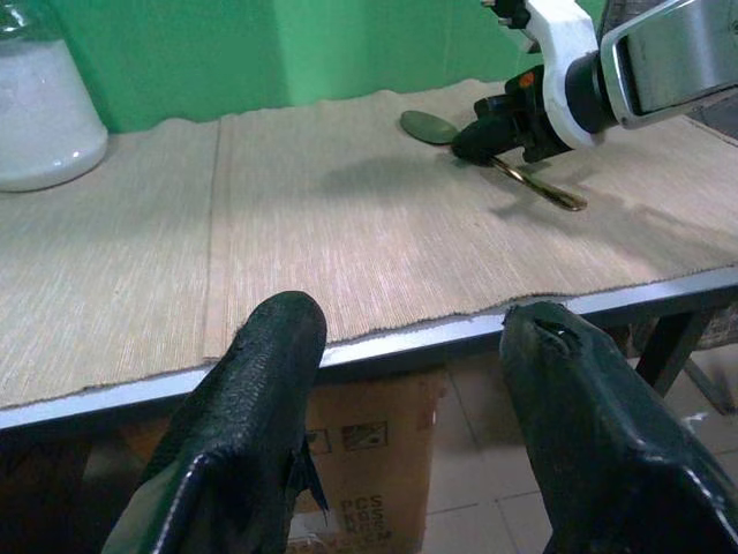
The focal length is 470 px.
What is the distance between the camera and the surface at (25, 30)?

Maybe 0.353 meters.

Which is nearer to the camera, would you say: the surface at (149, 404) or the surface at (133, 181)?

The closer one is the surface at (149, 404).

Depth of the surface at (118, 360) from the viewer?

It's 0.261 meters away.

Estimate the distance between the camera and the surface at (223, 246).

It's about 0.333 meters away.

